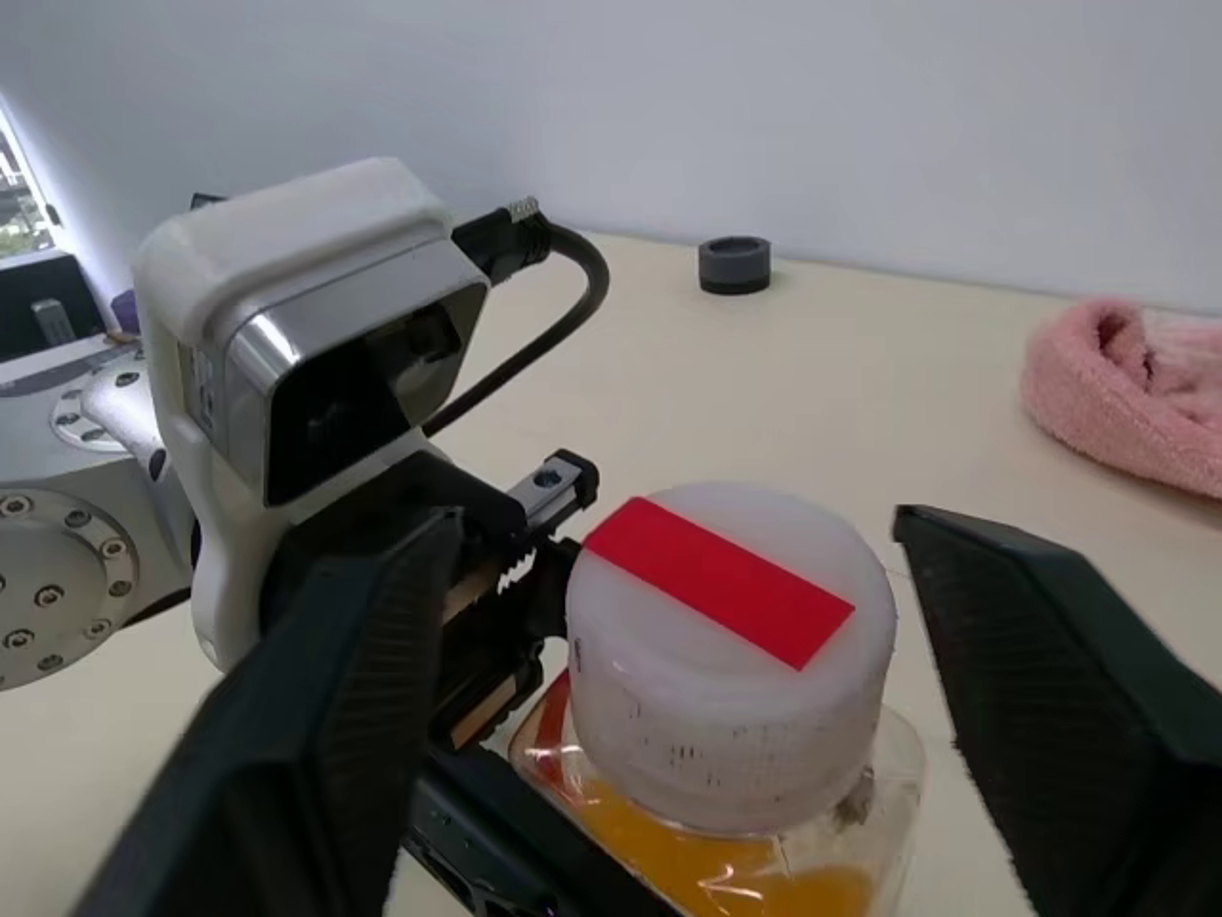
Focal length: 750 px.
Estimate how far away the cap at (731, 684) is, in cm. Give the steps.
Physical size ~ 5.1 cm
Endpoints: (731, 484), (731, 833)
Size in the image = 833 - 484 = 349 px
Depth = focal length * physical size / size in the image = 750 * 5.1 / 349 = 11.0 cm
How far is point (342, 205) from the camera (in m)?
0.119
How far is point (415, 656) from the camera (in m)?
0.081
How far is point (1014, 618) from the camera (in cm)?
7.5
